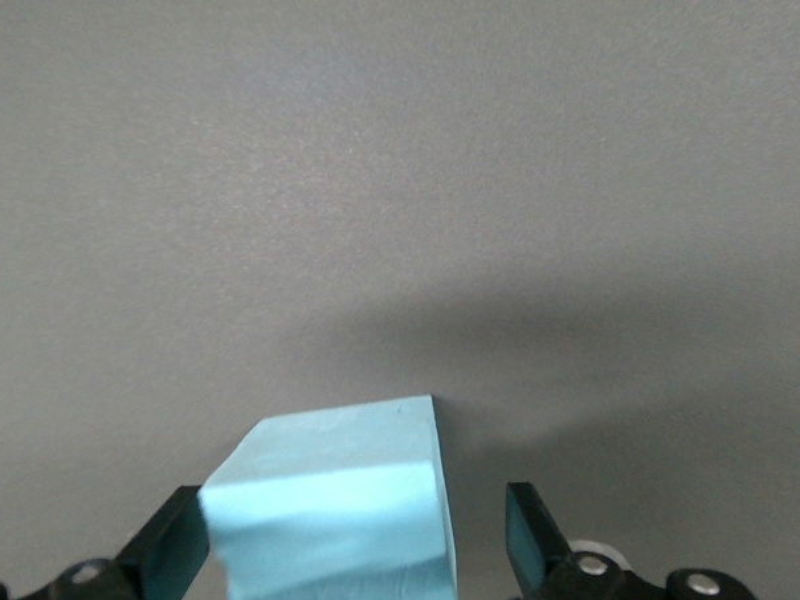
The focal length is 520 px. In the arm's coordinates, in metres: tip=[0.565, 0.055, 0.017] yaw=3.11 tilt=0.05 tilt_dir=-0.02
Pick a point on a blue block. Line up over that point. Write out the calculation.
Blue block: at (326, 509)
Where the gripper would land: (358, 517)
Gap right in the picture ≈ -0.002 m
Gap up in the picture ≈ 0.024 m
Picture right, in the arm's axes = (cos(yaw), sin(yaw)) = (cos(3.11), sin(3.11)) = (-1.000, 0.032)
Picture up, in the arm's axes = (-sin(yaw), cos(yaw)) = (-0.032, -1.000)
Move = gap right × picture right + gap up × picture up = -0.002 × (-1.000, 0.032) + 0.024 × (-0.032, -1.000) = (0.001, -0.024) m
Target = tip + move = (0.565, 0.055) + (0.001, -0.024) = (0.566, 0.031) m
Length of the move = √(0.001² + (-0.024)²) = 0.024 m
Lined up already (within 0.02 m)? 0.024 ≥ 0.02, so no
